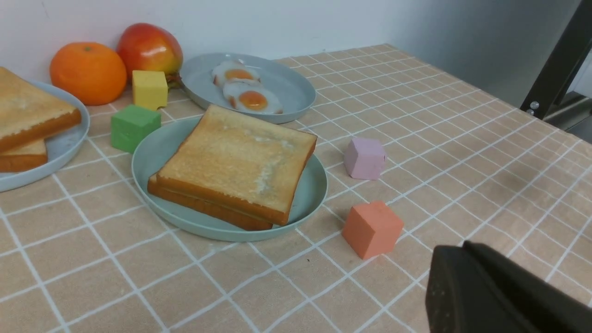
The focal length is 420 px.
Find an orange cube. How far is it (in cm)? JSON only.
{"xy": [372, 228], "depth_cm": 34.6}
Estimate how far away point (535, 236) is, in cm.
45.2
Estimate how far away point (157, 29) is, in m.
0.50
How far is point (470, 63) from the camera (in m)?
1.33
